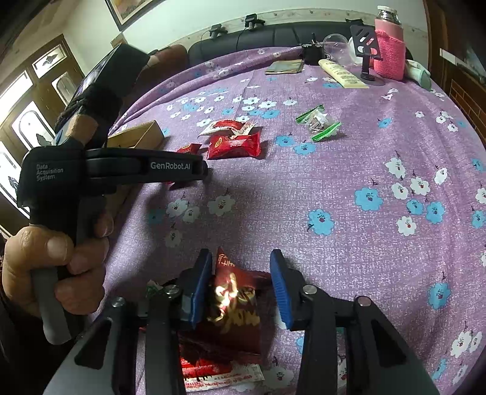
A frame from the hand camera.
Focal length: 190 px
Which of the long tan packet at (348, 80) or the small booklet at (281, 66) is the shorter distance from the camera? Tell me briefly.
Looks like the long tan packet.
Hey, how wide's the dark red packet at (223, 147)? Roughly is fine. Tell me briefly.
Something like 1 inch.
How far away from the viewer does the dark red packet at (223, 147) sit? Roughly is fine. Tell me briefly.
8 inches or so.
